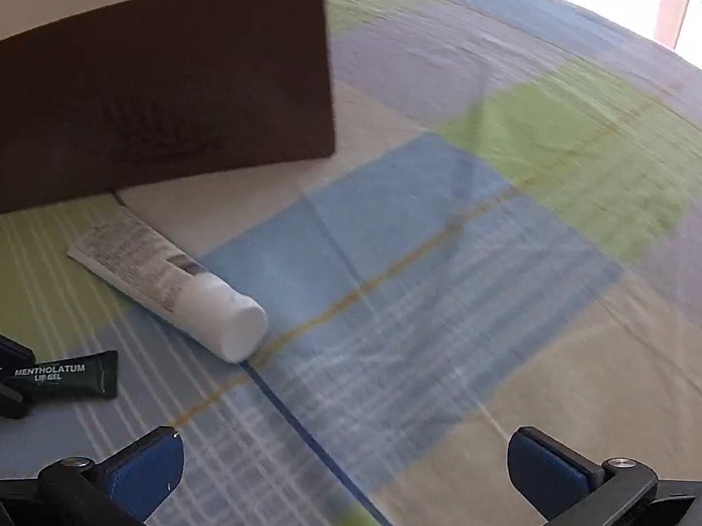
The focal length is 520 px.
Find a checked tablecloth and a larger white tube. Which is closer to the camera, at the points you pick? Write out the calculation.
Checked tablecloth: at (550, 256), depth ≈ 24.6 cm
Larger white tube: at (180, 287), depth ≈ 22.1 cm
Compare the depths: 22.1 < 24.6
Answer: larger white tube
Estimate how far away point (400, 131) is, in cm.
30.8
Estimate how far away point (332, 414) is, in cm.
20.8
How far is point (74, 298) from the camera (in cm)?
25.3
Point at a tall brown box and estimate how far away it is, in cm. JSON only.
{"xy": [97, 116], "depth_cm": 25.3}
